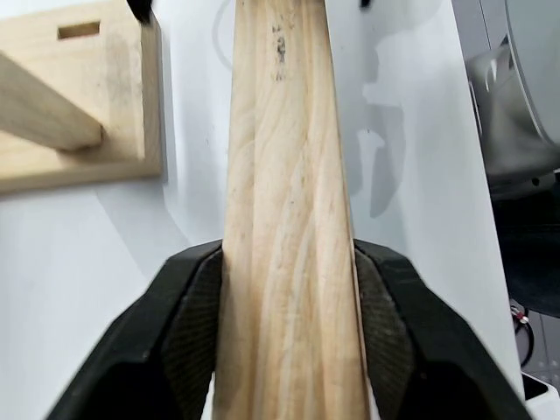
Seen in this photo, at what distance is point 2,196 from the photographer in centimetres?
21.1

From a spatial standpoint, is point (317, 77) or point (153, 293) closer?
point (153, 293)

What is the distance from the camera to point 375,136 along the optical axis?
205mm

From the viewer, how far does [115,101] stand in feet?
0.625

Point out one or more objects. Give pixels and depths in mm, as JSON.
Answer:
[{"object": "leg", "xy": [285, 220], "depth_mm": 81}]

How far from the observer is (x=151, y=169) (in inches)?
7.82

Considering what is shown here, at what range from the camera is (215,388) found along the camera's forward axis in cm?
7.3

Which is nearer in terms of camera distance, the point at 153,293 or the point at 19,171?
the point at 153,293

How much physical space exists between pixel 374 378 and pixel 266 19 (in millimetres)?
130

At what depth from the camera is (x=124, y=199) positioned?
0.208 metres

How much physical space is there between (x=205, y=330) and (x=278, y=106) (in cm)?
7.6

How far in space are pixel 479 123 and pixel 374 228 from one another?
12.2 centimetres

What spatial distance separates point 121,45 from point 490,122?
28.6 centimetres

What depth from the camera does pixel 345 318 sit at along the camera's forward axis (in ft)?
0.245

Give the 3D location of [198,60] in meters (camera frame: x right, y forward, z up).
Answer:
(-0.073, 0.221, 0.139)

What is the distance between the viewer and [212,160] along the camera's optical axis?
0.209 m

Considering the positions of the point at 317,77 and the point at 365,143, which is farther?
the point at 365,143

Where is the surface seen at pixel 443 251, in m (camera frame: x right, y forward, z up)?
(0.114, 0.193, -0.017)
